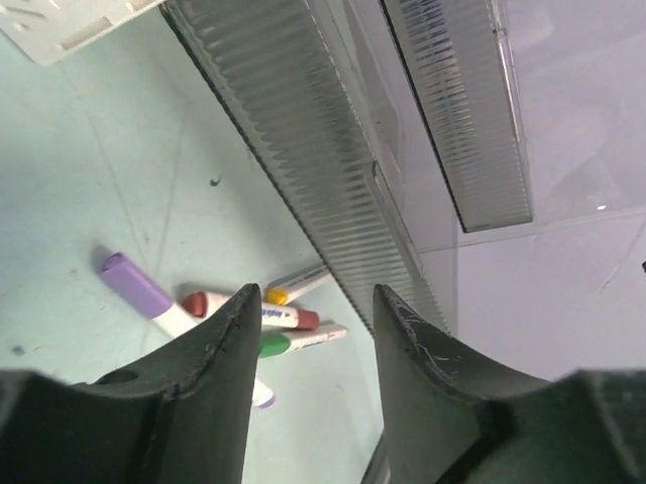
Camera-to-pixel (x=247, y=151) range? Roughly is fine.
28 centimetres
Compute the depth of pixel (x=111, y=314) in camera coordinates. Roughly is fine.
17 centimetres
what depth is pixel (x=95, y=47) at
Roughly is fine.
19 centimetres
